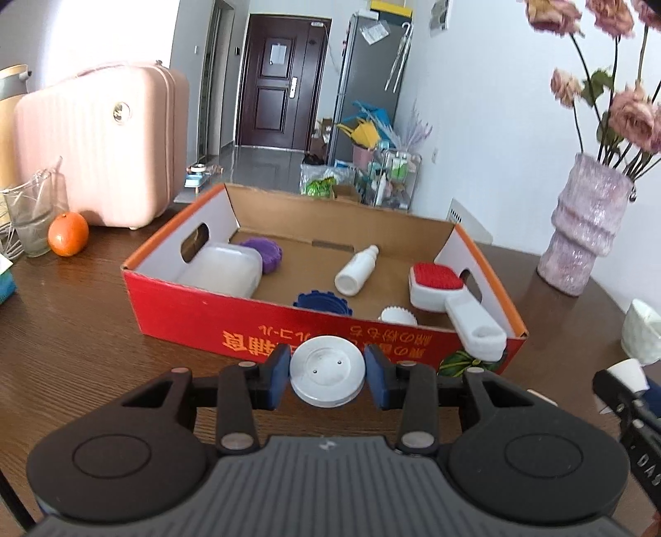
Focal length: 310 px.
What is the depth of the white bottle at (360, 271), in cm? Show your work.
True size ≈ 2.9 cm
Edge pixels: (348, 261), (368, 278)
Apparent size = √((368 − 348)² + (278 − 261)²) = 26 px
Distance from the camera = focal length × true size ÷ apparent size = 310 × 2.9 ÷ 26 = 34.6 cm
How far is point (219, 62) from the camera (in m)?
2.968
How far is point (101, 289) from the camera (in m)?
0.278
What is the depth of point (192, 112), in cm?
266.8
